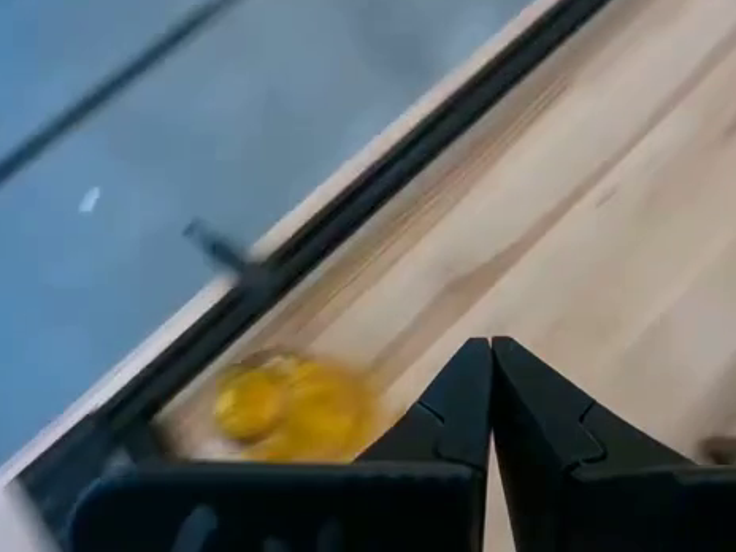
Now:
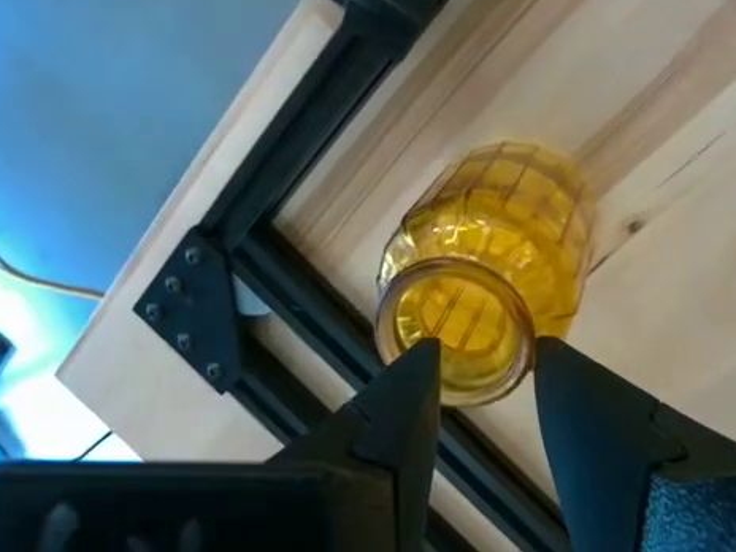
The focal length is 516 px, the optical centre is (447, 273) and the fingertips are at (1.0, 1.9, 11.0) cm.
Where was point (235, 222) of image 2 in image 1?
[127, 409]
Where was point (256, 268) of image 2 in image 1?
[131, 449]
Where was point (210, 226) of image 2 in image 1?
[106, 411]
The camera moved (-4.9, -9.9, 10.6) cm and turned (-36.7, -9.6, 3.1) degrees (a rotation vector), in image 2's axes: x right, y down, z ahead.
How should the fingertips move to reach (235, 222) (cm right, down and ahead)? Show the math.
Match in image 1: (127, 409)
Lens distortion: small
Corrected for the turn = (127, 409) rotated by (36.7, 9.6, -3.1) degrees = (228, 82)
Disparity in y = 82 − 222 = -140 px
Pixels from centre = 82 − 273 = -191 px
Depth = (focal length × move down − pixels from centre × move ahead) / disparity = (516 × (-9.9) − (-191) × 10.6) / (-140) = (-5108.4 − (-2024.6)) / (-140) = -3083.8 / (-140) = 22.0 cm
Right of the camera = (x − centre x) × depth / focal length = (235 − 447) × 22.0 / 516 = -9.0 cm
Down from the camera = (y − centre y) × depth / focal length = (222 − 273) × 22.0 / 516 = -2.2 cm
Offset = (right, down, depth) − fingertips = (-9.0, -2.2, 22.0) − (1.0, 1.9, 11.0) = (-10.0, -4.1, 11.0) cm
Is that point where the fingertips would close? no
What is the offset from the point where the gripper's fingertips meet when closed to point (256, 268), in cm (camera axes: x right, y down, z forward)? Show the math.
Match in image 1: (131, 449)
Lens distortion: small
Corrected for the turn = (131, 449) rotated by (36.7, 9.6, -3.1) degrees = (245, 119)
Disparity in y = 119 − 268 = -149 px
Pixels from centre = 119 − 273 = -154 px
Depth = (focal length × move down − pixels from centre × move ahead) / disparity = (516 × (-9.9) − (-154) × 10.6) / (-149) = (-5108.4 − (-1632.4)) / (-149) = -3476 / (-149) = 23.3 cm
Right of the camera = (x − centre x) × depth / focal length = (256 − 447) × 23.3 / 516 = -8.6 cm
Down from the camera = (y − centre y) × depth / focal length = (268 − 273) × 23.3 / 516 = -0.2 cm
Offset = (right, down, depth) − fingertips = (-8.6, -0.2, 23.3) − (1.0, 1.9, 11.0) = (-9.6, -2.1, 12.3) cm
Is that point where the fingertips would close? no
